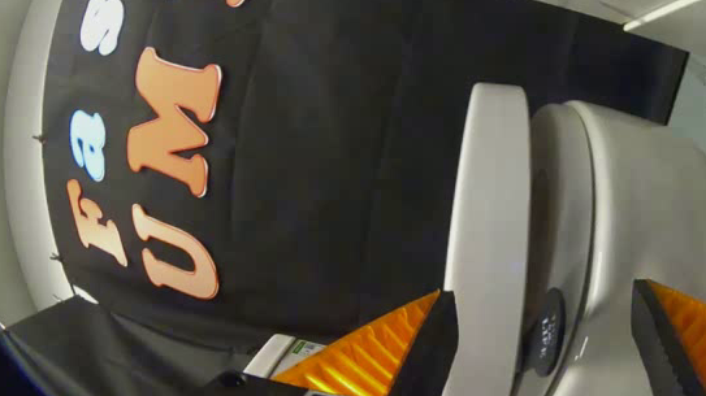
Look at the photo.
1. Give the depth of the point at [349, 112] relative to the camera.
Around 104.0 cm.
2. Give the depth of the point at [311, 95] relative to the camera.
Around 104.6 cm.
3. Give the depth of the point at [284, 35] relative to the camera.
Around 100.8 cm.
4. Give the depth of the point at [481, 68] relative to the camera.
Around 92.4 cm.
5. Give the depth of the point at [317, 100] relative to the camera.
Around 104.6 cm.
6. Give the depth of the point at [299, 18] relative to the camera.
Around 98.4 cm.
